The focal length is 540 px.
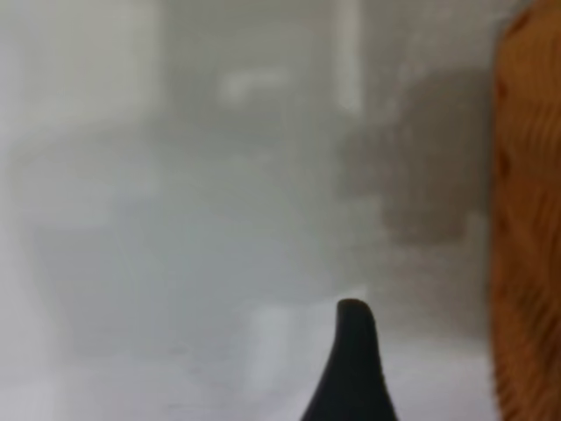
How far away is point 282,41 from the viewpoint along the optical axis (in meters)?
0.162

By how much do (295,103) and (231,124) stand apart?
0.84 inches

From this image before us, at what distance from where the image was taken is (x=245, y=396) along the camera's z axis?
0.207 m

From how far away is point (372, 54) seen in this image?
0.552 feet

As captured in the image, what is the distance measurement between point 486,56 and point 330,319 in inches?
4.21

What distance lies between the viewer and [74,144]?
0.529 feet

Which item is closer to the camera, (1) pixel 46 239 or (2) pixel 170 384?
(1) pixel 46 239

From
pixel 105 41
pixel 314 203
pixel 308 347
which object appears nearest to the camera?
pixel 105 41

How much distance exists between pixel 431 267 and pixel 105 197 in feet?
0.388

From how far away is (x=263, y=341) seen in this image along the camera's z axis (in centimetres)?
19.9

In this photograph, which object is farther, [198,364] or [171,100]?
[198,364]

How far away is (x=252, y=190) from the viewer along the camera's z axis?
177 millimetres

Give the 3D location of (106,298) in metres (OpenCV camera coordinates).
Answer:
(-0.060, 0.028, 0.181)

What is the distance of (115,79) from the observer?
0.513 feet

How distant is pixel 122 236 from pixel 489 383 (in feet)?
0.530

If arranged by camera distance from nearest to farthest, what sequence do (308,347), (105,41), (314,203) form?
(105,41), (314,203), (308,347)

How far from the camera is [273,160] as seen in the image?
0.175 meters

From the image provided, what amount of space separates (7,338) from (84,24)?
0.105 meters

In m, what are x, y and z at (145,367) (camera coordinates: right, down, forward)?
(-0.050, 0.054, 0.194)

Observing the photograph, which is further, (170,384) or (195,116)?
(170,384)

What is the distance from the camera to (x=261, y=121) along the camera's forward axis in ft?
0.555

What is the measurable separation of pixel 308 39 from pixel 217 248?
2.91 inches

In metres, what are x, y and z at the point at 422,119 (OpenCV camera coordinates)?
(0.045, -0.032, 0.179)
